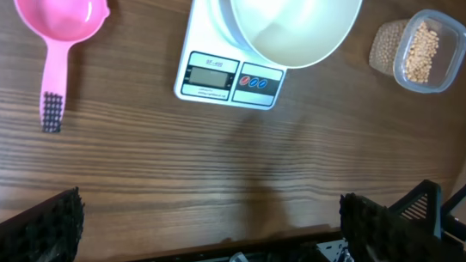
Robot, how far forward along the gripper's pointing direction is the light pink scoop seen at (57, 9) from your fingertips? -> About 22 centimetres.
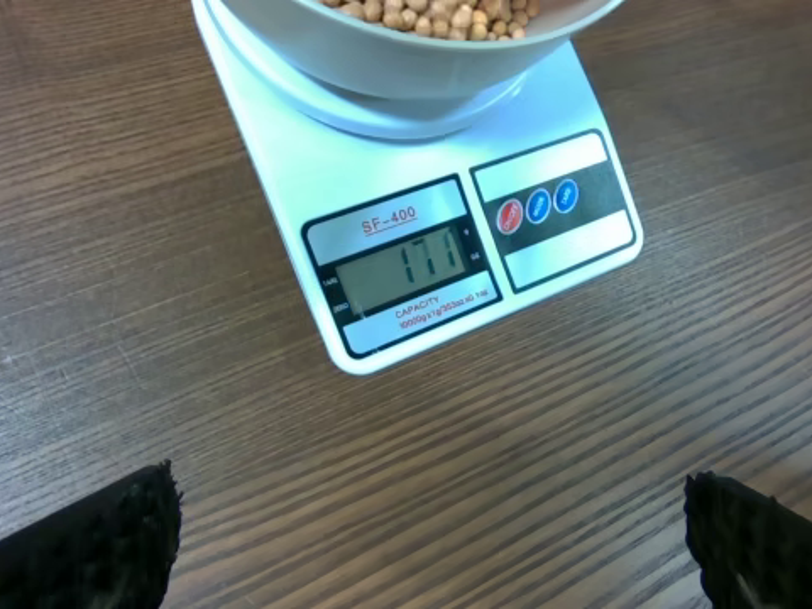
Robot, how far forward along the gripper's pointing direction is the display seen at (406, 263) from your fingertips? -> About 13 centimetres.
